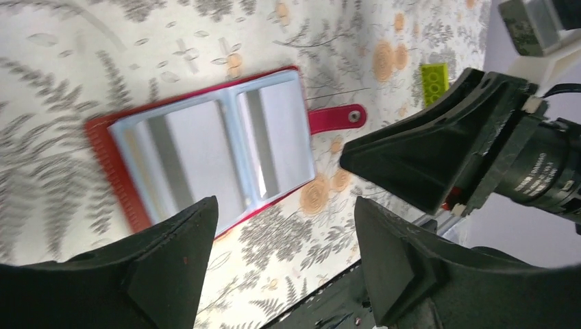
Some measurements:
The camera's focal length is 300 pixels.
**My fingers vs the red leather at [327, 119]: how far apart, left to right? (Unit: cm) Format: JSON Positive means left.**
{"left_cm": -3.6}

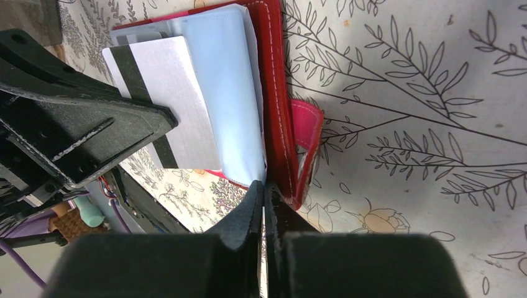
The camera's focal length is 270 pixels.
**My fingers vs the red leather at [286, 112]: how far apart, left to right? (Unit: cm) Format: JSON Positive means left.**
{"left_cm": -1.0}

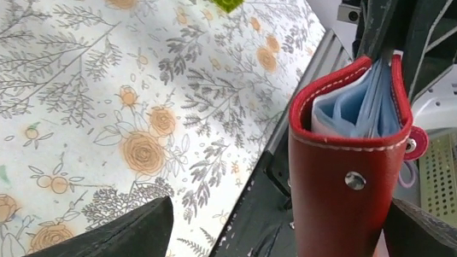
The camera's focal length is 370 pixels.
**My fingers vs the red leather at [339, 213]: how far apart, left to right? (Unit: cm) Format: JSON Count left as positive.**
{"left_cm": -2.0}

